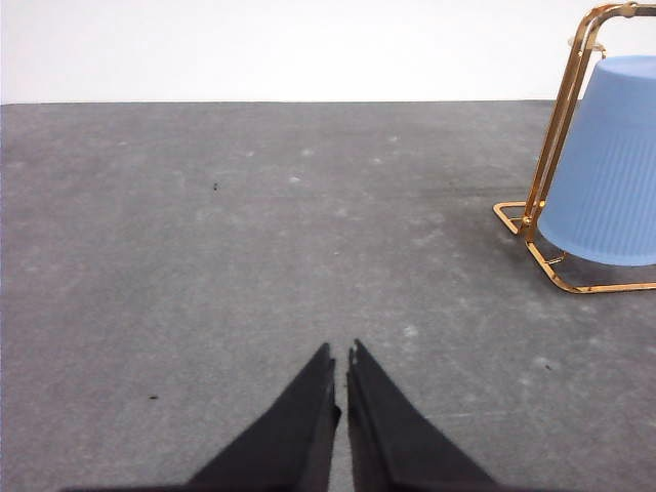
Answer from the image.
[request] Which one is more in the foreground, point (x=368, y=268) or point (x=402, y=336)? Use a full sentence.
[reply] Measured from the camera, the closer of point (x=368, y=268) and point (x=402, y=336) is point (x=402, y=336).
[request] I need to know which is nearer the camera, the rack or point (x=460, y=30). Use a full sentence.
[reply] The nearer to the camera, of the rack and point (x=460, y=30), is the rack.
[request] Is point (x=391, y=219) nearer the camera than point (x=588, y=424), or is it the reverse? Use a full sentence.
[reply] For point (x=391, y=219) versus point (x=588, y=424), closer to the camera is point (x=588, y=424).
